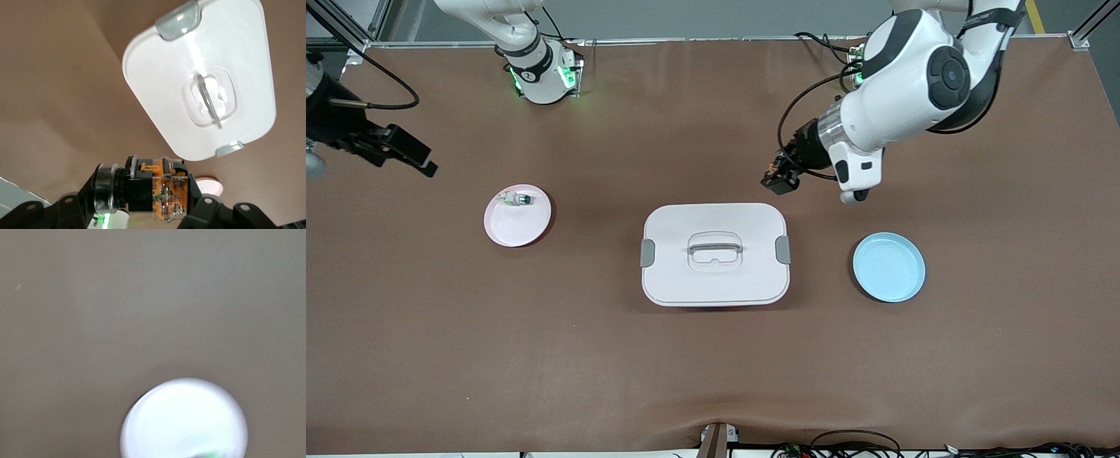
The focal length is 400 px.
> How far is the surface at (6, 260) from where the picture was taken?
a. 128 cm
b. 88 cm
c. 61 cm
c. 61 cm
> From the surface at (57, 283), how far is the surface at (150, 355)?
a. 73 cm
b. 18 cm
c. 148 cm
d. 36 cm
b. 18 cm
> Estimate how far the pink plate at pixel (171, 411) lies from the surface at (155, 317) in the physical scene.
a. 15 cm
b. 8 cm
a. 15 cm
